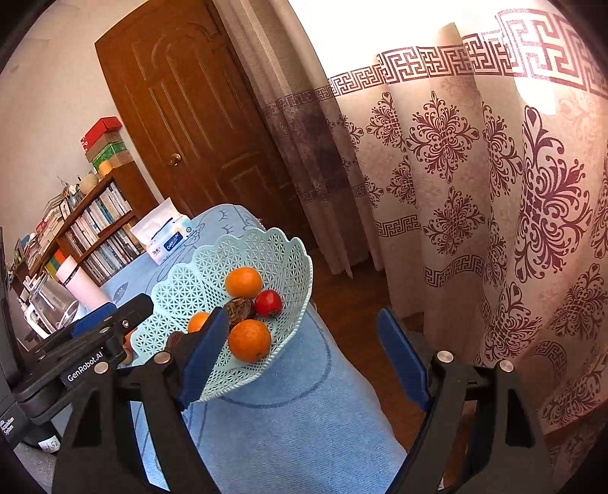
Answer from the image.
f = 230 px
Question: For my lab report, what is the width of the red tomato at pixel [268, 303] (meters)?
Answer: It measures about 0.029 m.

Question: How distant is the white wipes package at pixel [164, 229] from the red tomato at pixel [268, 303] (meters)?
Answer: ~0.379 m

